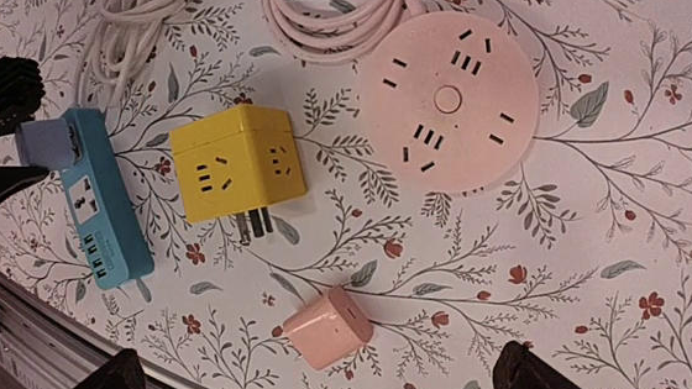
(1) If the photo were rotated 180 degrees, which side of the round pink socket hub would the yellow cube socket be on, right or left?
Solution: Right.
(2) Which side of the round pink socket hub, right or left in the image, would need padding to protect it from a sideways knock against the yellow cube socket?
Solution: Left.
